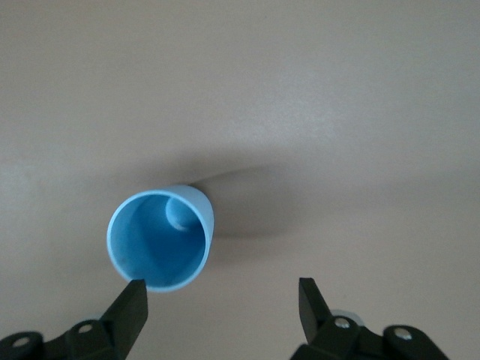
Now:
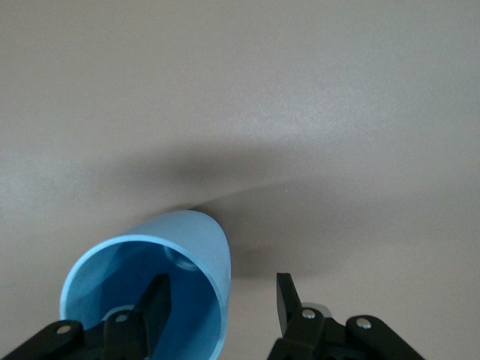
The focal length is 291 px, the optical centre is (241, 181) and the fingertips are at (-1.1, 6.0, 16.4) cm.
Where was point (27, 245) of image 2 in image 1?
[64, 213]
